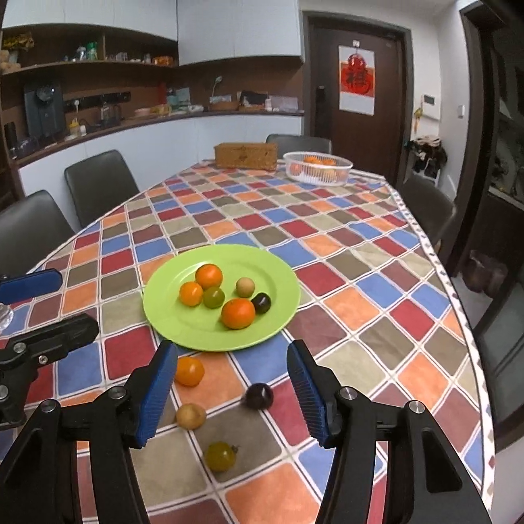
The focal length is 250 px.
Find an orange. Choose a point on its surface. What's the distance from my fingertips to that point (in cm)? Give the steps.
Where the fingertips would meet: at (234, 346), depth ≈ 12.9 cm
Orange: at (238, 312), depth ≈ 28.7 cm
Ahead = object depth − fingertip depth = 28.7 − 12.9 = 15.8 cm
Right of the fingertips ≈ 0.6 cm
Down from the fingertips ≈ 0.3 cm
Distance = √(ahead² + right² + down²) = √(15.8² + 0.6² + 0.3²) = 15.8 cm
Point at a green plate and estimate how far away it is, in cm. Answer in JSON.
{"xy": [196, 328], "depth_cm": 30.2}
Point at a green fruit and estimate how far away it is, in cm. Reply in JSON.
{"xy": [213, 295], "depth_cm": 32.5}
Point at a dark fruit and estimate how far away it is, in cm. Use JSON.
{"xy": [258, 397], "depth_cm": 21.6}
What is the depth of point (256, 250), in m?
0.417
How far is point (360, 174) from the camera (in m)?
0.949
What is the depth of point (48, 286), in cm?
15.0
